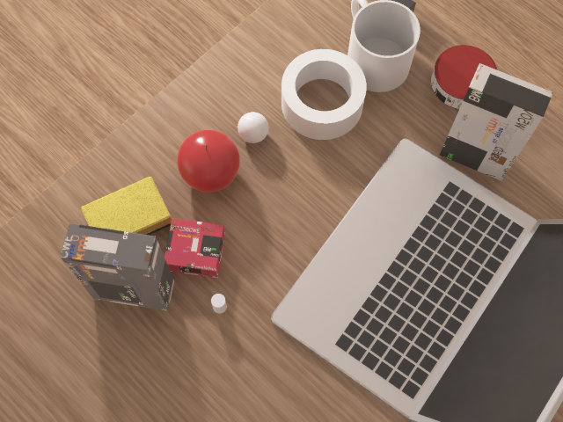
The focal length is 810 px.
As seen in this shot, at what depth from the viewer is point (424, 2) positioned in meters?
1.988

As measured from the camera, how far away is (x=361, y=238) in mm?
1028

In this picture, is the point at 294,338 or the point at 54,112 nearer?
the point at 294,338

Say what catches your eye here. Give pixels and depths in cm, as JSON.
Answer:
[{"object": "sponge", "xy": [130, 209], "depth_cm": 102.2}, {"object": "box", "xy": [119, 265], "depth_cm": 84.8}]

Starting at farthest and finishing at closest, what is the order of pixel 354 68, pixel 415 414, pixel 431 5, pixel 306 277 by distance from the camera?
pixel 431 5 → pixel 354 68 → pixel 306 277 → pixel 415 414

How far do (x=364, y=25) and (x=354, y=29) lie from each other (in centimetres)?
5.9

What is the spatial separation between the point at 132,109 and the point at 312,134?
0.895 m

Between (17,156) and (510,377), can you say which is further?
(17,156)

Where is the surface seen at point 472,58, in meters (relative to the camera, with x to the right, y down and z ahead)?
(0.258, -0.206, 1.097)

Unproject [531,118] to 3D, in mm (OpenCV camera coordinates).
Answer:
(281, -104, 914)

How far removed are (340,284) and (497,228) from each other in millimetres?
214

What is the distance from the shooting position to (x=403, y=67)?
1072 millimetres

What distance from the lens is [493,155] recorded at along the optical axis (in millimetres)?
1021

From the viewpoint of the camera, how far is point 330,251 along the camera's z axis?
3.351 feet

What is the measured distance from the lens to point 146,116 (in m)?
1.102

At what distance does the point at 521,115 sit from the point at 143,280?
0.459 meters

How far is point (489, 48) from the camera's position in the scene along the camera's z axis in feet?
6.369

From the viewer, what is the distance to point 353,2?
1.104m
